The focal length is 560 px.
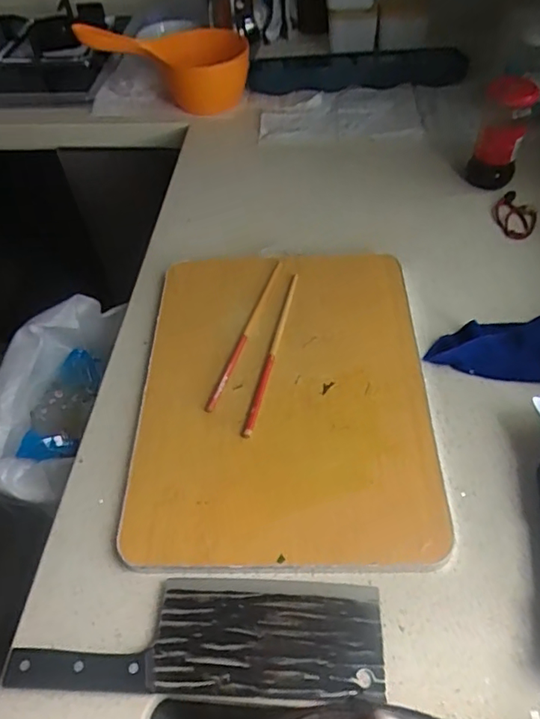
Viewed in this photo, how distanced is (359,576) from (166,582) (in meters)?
0.168

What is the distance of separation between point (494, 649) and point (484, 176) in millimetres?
652

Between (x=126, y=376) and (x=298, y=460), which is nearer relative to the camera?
(x=298, y=460)

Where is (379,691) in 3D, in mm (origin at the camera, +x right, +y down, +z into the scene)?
(84, 256, 431)

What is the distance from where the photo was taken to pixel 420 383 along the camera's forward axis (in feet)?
1.986

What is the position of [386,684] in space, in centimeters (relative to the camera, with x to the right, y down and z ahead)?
(9.0, 25.3, 43.4)

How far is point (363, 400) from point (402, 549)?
0.527ft

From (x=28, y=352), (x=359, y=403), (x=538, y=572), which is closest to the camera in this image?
(x=538, y=572)

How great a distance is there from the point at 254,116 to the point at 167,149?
189 mm

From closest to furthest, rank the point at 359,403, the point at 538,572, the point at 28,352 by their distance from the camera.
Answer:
the point at 538,572 → the point at 359,403 → the point at 28,352

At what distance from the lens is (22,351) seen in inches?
29.19

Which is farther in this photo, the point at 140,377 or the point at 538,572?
the point at 140,377

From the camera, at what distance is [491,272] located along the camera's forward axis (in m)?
0.720

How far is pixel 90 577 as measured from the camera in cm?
49.7

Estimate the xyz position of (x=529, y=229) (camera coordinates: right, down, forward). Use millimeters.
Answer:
(356, -178, 766)

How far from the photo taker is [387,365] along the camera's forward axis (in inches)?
24.30

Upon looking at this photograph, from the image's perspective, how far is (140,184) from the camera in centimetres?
119.0

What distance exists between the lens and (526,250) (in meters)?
0.743

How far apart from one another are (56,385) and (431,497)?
0.492 meters

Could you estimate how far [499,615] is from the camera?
1.516 ft

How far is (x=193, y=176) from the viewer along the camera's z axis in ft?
2.878

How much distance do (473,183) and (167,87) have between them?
22.99 inches

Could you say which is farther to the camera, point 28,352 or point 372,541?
point 28,352
